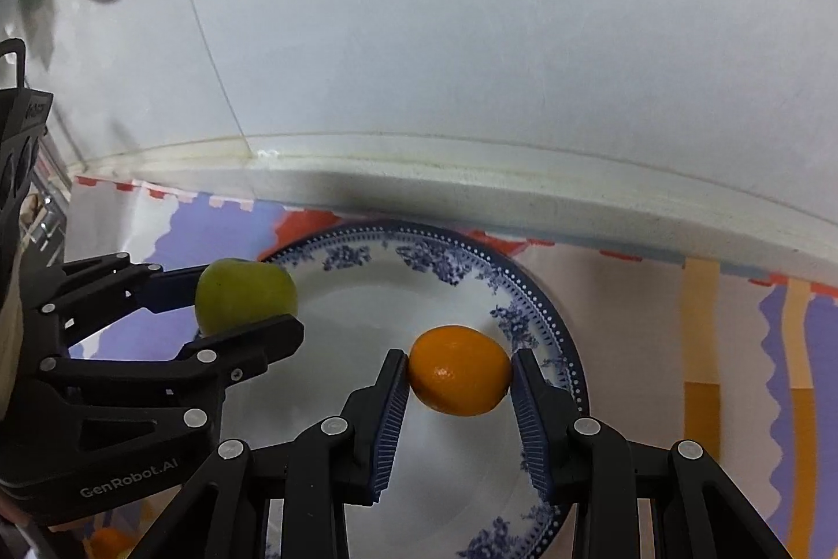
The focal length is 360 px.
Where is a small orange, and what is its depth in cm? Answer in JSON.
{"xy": [459, 370], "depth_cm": 10.9}
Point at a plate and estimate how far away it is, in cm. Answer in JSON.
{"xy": [459, 524], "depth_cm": 11.9}
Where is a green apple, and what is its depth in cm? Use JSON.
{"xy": [237, 292], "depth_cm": 12.1}
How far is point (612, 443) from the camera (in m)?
0.064
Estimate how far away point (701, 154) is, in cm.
14.8
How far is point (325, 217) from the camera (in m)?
0.232
